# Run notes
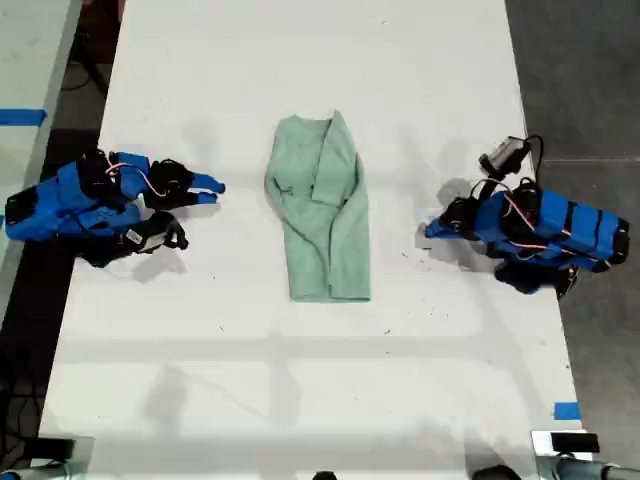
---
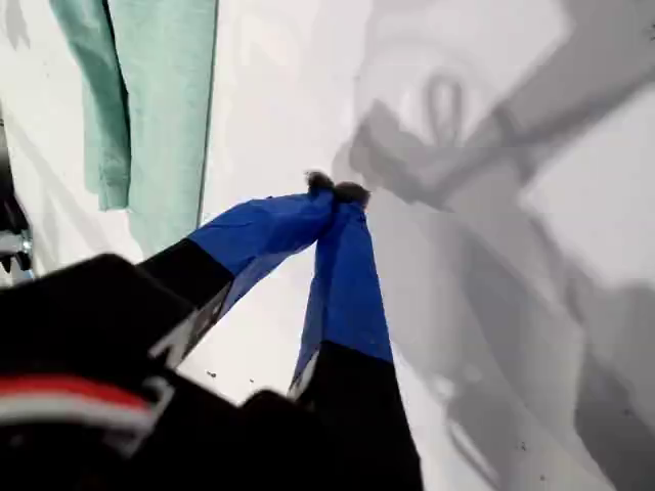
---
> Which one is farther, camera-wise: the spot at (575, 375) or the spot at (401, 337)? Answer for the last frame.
I think the spot at (401, 337).
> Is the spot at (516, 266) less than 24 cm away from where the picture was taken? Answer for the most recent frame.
Yes
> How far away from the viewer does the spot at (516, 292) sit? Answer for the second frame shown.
15.1 cm or so.
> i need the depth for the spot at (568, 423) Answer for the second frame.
The spot at (568, 423) sits about 14.9 cm away.
